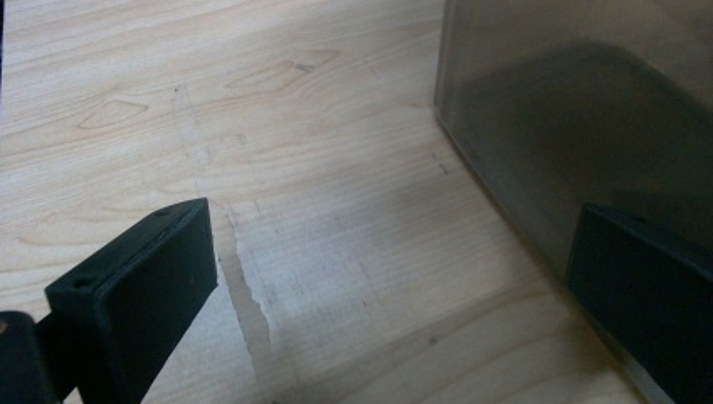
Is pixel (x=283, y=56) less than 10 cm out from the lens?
no
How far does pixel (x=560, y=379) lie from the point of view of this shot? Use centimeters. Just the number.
11.7
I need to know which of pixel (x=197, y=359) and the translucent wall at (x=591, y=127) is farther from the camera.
pixel (x=197, y=359)
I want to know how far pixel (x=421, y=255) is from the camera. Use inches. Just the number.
5.5
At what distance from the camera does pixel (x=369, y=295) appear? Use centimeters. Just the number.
13.1
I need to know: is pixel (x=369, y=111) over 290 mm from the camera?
no
